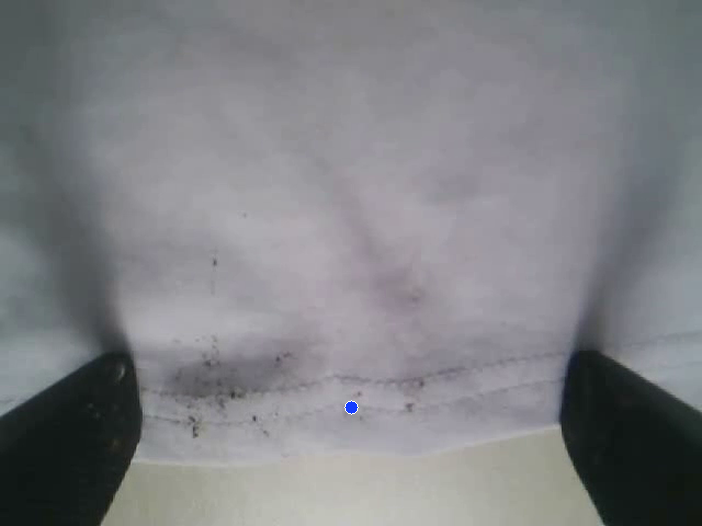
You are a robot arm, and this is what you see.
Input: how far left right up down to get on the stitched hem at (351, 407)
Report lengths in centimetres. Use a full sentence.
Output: Lining the jaws up with the stitched hem at (351, 407) requires a translation of 0.1 cm to the left and 0.5 cm down.
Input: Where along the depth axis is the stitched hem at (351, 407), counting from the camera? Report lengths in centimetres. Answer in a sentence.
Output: The distance between the camera and the stitched hem at (351, 407) comes out to 12.4 cm.
